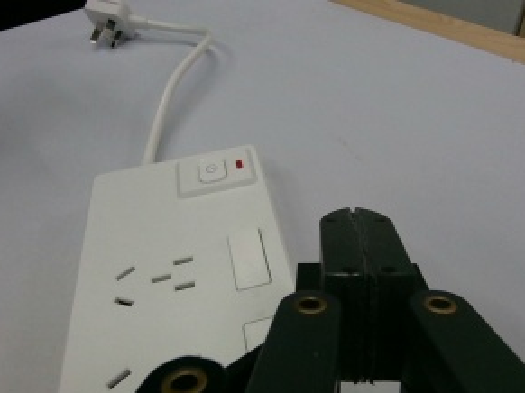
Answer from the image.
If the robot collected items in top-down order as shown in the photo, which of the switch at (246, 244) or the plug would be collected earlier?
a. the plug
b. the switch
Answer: a.
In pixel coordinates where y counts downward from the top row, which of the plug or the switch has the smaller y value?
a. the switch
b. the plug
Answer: b.
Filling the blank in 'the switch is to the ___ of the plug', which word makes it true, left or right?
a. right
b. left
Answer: a.
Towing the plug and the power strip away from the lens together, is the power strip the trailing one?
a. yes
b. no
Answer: a.
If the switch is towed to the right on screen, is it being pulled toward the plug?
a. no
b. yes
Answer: a.
